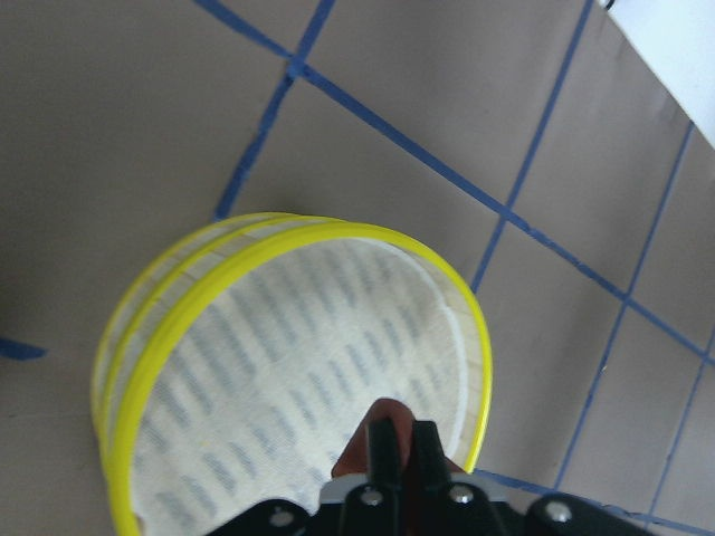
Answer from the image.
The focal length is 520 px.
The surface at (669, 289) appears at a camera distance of 656 mm.
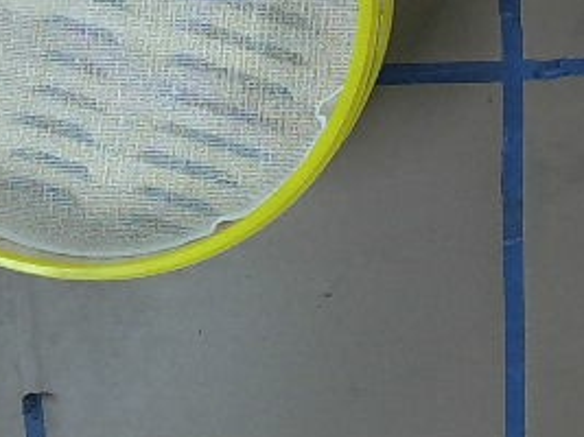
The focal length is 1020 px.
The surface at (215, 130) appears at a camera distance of 409 mm.
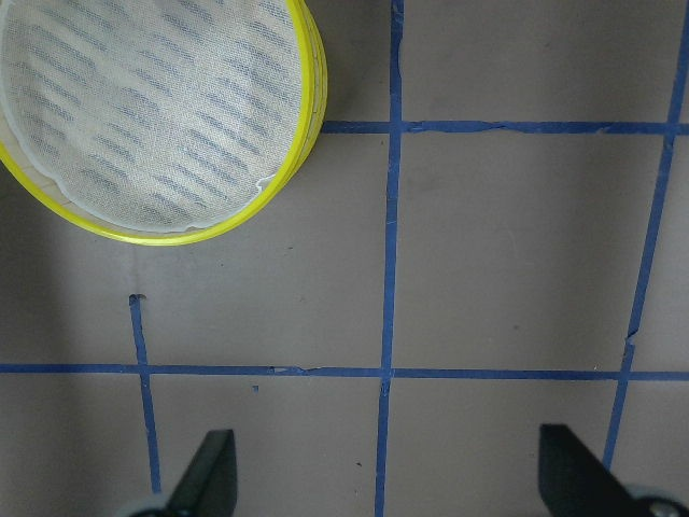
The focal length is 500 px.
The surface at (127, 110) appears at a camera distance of 345 mm.
